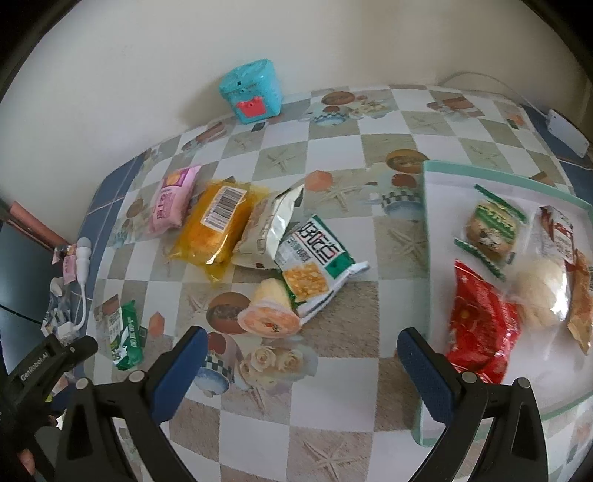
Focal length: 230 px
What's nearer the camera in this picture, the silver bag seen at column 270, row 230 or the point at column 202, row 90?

The silver bag seen at column 270, row 230.

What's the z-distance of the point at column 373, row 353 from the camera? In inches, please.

6.2 inches.

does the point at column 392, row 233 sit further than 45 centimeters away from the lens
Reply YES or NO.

NO.

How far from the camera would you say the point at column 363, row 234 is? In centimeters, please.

19.6 centimeters.

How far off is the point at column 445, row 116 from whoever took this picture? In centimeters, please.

22.9 centimeters.

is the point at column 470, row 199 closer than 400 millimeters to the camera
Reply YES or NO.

YES.

